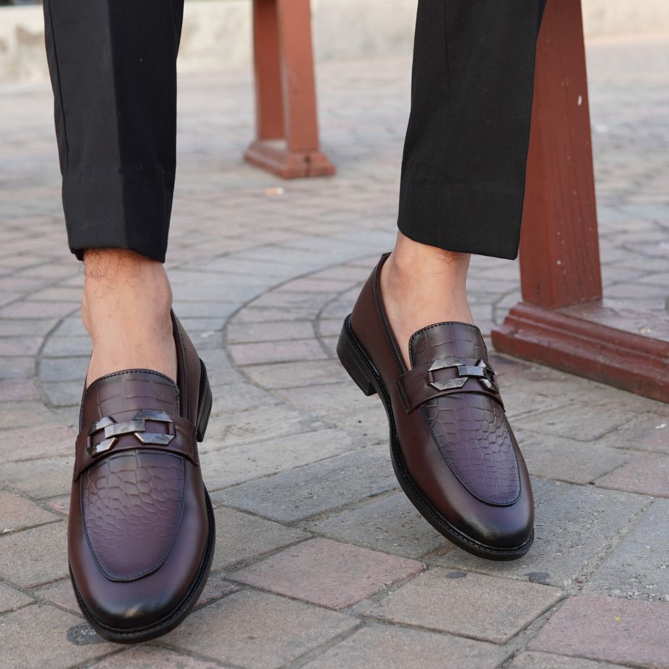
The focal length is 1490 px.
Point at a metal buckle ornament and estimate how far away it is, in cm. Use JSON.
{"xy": [129, 429], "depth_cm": 105.9}
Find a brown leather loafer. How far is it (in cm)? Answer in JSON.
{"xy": [142, 498], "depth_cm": 104.0}
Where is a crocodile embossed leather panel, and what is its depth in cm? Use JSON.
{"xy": [468, 419], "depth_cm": 113.1}
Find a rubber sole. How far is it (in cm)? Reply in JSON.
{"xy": [202, 568], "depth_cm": 102.6}
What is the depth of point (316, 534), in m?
1.160
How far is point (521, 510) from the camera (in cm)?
108.6
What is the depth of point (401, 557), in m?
1.112
